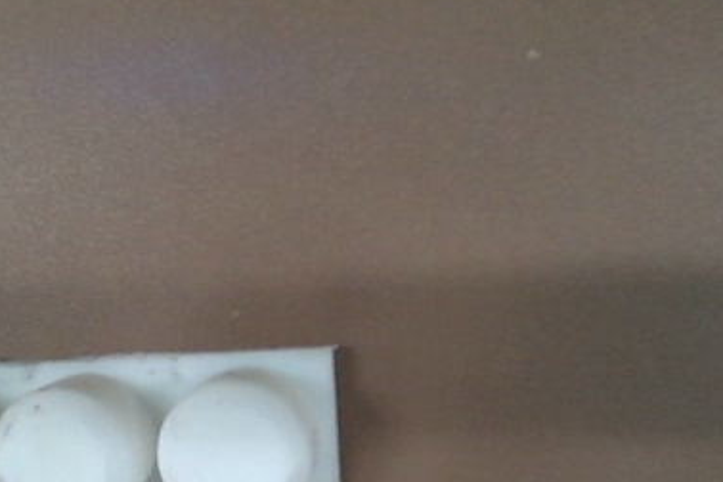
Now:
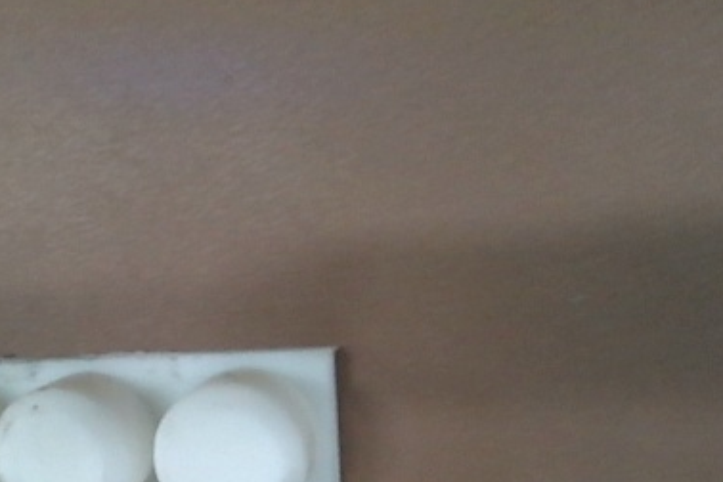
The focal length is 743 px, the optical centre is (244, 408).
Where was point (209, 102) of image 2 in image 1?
out of view
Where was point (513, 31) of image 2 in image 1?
[167, 75]
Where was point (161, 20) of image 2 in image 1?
out of view
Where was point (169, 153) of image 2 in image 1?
out of view
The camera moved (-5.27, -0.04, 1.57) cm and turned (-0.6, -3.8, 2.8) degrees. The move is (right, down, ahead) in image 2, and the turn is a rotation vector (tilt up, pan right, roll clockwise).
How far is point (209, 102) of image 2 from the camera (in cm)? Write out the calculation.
Same point in image 1: out of view, so can't triangulate
Depth ≈ 13.5 cm
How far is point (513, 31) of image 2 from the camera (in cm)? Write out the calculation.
Same point in image 1: (167, 75)
Lens distortion: small
With the camera's turn undone = (167, 75) rotated by (0.6, 3.8, -2.8) degrees = (200, 70)
Shift in x = 200 − 513 = -313 px
Pixels from centre = 200 − 244 = -44 px
Depth = (focal length × move right − pixels from centre × move ahead) / shift = (743 × (-5.27) − (-44) × 1.57) / (-313) = (-3915.61 − (-69.08)) / (-313) = -3846.53 / (-313) = 12.3 cm
